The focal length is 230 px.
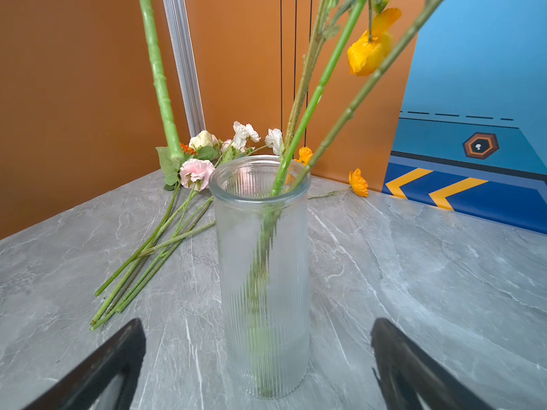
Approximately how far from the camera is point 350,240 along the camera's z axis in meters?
0.402

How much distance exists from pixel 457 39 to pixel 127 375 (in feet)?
1.822

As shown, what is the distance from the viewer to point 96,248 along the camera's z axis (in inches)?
15.51

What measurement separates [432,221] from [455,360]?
240 mm

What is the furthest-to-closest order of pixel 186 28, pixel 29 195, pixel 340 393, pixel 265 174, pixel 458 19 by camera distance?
pixel 186 28
pixel 29 195
pixel 458 19
pixel 340 393
pixel 265 174

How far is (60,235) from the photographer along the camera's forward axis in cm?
42.4

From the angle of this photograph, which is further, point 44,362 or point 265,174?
point 44,362

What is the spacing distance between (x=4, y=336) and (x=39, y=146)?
1.291 ft

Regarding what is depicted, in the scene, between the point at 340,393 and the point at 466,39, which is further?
the point at 466,39

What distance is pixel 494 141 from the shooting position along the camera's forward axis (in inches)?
16.52

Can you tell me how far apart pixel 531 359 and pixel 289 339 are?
256 millimetres

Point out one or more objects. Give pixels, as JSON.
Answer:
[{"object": "ribbed clear glass vase", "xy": [260, 276]}]

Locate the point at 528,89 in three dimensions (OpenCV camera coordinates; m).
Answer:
(0.384, -0.165, 0.372)

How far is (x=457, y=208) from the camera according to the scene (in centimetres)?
49.3

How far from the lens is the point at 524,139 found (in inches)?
15.70

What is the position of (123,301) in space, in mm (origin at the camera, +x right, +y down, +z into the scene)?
(-206, 123, 305)

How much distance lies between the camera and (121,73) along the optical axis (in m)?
0.571

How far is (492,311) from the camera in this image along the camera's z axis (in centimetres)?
29.7
